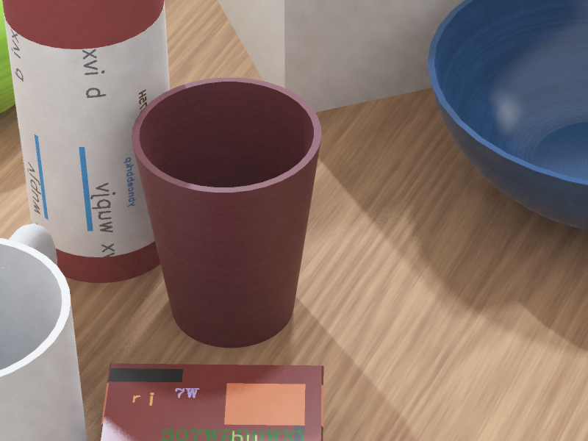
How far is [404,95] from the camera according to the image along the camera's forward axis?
855 mm

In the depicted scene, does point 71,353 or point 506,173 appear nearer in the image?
point 71,353

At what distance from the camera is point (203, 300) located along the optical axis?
70.1 cm

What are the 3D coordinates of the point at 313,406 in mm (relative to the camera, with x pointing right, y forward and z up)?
(7, 659, -70)

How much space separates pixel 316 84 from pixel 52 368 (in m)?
0.27

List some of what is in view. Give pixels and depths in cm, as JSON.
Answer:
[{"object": "mug", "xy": [24, 325], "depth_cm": 66.9}]

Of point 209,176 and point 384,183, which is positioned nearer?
point 209,176

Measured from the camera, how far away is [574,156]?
31.95 inches

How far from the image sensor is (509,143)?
815mm

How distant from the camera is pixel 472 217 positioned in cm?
78.4

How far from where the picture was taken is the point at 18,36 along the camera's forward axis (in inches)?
26.81

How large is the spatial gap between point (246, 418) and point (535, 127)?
0.25m

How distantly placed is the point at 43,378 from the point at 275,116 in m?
0.16

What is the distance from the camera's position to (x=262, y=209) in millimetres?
664

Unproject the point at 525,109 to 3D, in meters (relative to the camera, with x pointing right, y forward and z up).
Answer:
(0.110, 0.830, 0.053)

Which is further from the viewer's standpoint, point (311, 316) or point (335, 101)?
point (335, 101)

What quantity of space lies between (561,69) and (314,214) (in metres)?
0.15

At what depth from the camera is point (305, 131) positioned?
2.280ft
